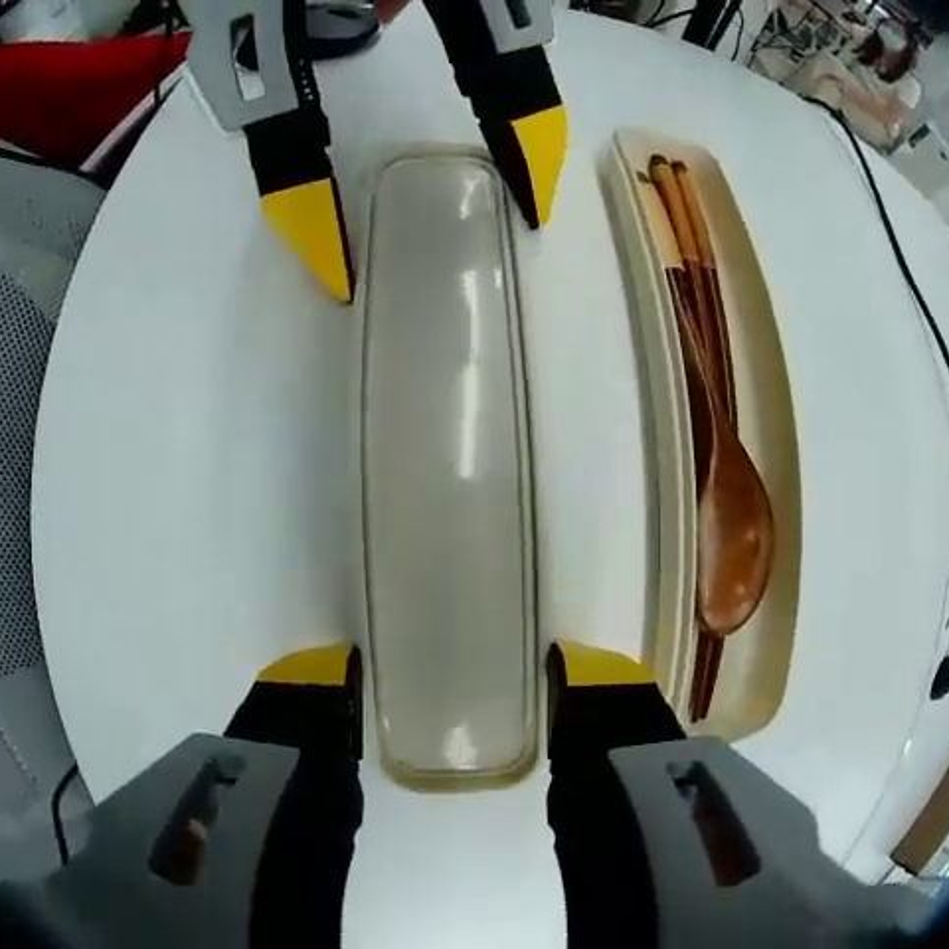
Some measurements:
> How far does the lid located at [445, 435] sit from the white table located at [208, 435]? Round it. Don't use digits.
Eight centimetres.
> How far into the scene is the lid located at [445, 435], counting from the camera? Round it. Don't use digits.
Twelve centimetres.
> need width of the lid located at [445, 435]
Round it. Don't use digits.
Five centimetres.
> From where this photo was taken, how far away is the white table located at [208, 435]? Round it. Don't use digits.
Thirteen centimetres.
